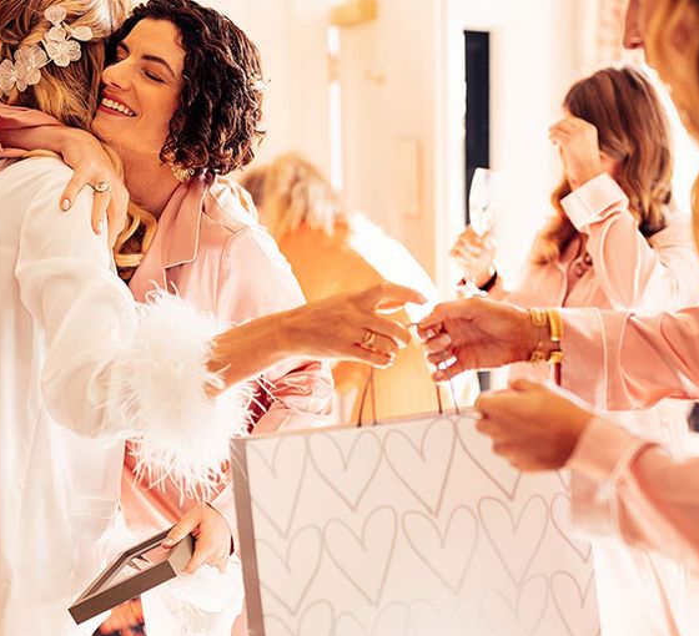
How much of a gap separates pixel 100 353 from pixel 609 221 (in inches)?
62.2

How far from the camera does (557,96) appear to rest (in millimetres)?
4280

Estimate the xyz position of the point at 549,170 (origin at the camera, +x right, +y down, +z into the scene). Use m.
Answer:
(0.87, -0.64, 4.30)

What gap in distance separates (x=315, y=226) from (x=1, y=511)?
1.76 meters

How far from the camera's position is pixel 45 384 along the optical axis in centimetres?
127

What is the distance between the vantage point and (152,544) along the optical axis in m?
1.41

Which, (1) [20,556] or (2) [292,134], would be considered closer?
(1) [20,556]

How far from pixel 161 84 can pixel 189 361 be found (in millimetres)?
590

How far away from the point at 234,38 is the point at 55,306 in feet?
2.21

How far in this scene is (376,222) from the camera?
3919 mm

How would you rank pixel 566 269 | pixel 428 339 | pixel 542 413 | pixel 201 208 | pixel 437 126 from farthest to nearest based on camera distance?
pixel 437 126 > pixel 566 269 > pixel 201 208 > pixel 428 339 > pixel 542 413

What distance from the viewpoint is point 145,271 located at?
176cm

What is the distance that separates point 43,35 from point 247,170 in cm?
188

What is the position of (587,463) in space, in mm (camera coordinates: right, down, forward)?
(242, 148, 997)

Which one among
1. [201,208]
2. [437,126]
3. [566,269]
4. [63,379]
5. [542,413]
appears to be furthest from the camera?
[437,126]

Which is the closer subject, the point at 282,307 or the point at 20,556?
the point at 20,556

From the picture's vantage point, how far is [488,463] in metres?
1.25

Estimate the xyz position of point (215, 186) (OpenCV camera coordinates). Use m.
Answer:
(-0.25, -0.24, 1.85)

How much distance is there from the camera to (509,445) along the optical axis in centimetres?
107

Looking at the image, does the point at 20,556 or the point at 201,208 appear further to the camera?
the point at 201,208

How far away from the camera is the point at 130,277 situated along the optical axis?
5.90 feet

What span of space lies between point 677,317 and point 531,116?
2875 mm

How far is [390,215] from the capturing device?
3850 mm
